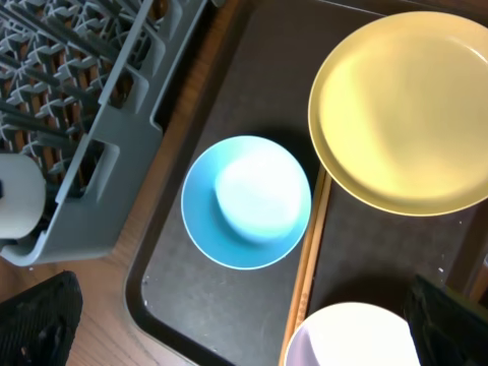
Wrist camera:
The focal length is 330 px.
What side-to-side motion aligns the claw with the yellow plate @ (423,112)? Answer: Right 0.17 m.
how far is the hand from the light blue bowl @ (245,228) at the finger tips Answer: 0.24 m.
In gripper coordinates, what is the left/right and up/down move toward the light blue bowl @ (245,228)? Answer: Right 0.01 m, down 0.11 m.
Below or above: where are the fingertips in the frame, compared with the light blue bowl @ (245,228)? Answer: Below.
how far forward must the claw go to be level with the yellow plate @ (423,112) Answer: 0.23 m.
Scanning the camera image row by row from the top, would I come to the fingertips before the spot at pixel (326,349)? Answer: Yes.
